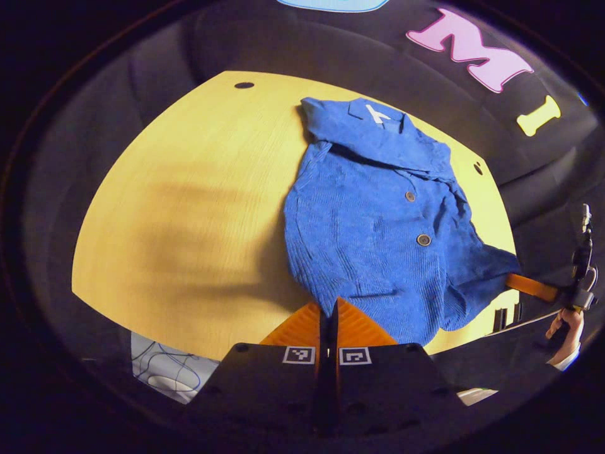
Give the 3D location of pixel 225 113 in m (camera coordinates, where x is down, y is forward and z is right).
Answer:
(-0.267, 0.339, -0.169)

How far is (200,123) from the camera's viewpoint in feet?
1.028

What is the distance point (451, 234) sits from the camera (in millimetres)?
325

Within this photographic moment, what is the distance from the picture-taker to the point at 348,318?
109 millimetres

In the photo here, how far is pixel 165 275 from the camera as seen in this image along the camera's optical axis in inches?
7.85

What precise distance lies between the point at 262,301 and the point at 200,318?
0.082 m

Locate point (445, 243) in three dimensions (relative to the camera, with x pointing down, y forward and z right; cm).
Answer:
(3.4, 31.0, 26.7)

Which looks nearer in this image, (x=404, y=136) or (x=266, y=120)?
(x=266, y=120)

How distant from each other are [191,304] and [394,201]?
356 mm

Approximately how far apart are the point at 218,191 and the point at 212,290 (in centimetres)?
15.0

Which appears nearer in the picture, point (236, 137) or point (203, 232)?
point (203, 232)

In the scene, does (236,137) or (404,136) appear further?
(404,136)

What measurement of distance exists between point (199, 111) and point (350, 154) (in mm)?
344

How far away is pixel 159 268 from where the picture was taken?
20.0cm

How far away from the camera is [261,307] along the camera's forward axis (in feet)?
0.708

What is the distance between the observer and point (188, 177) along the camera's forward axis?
263 mm

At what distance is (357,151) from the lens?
1.059ft
